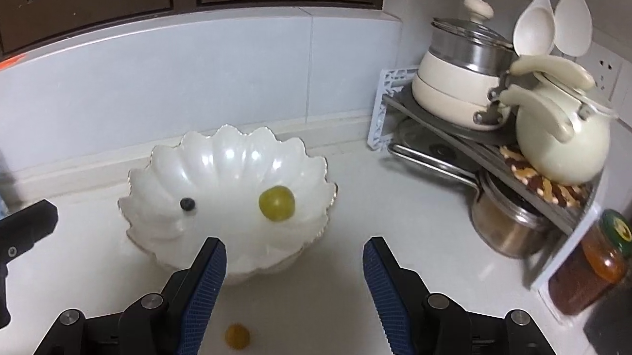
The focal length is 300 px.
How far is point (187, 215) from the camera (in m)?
0.40
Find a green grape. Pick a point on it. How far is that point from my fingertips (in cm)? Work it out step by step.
Where the fingertips would meet: at (296, 244), depth ≈ 12.9 cm
Green grape: at (278, 201), depth ≈ 38.3 cm
Forward = object depth - fingertip depth = 38.3 - 12.9 = 25.4 cm
Right of the fingertips ≈ -2.2 cm
Down from the fingertips ≈ 1.5 cm
Distance = √(forward² + right² + down²) = √(25.4² + (-2.2)² + 1.5²) = 25.5 cm
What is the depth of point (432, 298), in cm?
7.3
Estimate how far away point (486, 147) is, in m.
0.36
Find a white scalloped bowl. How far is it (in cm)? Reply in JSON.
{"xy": [226, 169], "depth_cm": 47.8}
